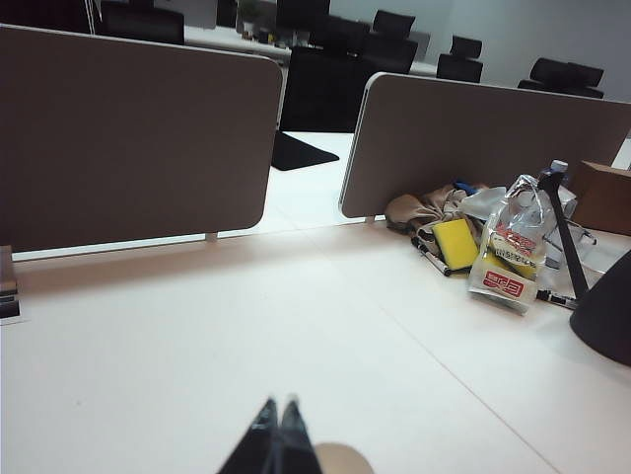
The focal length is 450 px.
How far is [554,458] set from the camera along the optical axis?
56.3 centimetres

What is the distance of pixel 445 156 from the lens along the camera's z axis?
1091 mm

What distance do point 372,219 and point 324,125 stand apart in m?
1.937

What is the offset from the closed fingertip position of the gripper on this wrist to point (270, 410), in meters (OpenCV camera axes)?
(-0.055, 0.170, 0.447)

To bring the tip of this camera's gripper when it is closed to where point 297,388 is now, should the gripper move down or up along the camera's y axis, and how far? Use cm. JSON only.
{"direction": "down", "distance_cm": 15.8}

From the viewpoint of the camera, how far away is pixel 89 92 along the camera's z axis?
2.075ft

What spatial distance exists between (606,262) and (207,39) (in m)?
3.458

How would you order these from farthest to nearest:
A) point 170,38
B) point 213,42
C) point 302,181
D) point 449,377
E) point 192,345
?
point 213,42
point 170,38
point 302,181
point 449,377
point 192,345

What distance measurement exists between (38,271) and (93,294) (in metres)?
0.105

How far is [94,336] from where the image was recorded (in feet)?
1.973

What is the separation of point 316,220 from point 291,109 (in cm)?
191.9

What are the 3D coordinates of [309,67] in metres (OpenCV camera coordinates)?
(-0.091, -1.039, 2.735)

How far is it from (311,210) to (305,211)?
0.016 meters

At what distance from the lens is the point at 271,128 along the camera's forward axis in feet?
2.698

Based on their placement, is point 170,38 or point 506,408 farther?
point 170,38

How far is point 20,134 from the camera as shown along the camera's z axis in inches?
24.08

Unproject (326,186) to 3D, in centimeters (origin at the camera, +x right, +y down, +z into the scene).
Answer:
(0.8, -15.0, 128.4)

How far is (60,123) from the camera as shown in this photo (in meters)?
0.632

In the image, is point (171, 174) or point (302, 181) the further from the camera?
point (302, 181)

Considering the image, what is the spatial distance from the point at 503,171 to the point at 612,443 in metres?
0.786

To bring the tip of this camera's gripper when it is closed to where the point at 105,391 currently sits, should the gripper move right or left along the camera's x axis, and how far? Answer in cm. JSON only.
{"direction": "left", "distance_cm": 24.7}

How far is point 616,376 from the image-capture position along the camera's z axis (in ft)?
2.429

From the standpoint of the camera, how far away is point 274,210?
1.064 m

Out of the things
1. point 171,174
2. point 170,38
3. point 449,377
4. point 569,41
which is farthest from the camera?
point 569,41

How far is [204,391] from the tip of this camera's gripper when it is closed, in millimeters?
502

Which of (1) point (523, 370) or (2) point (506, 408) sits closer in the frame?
(2) point (506, 408)

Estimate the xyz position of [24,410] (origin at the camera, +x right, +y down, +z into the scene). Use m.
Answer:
(-0.324, 0.186, 0.484)
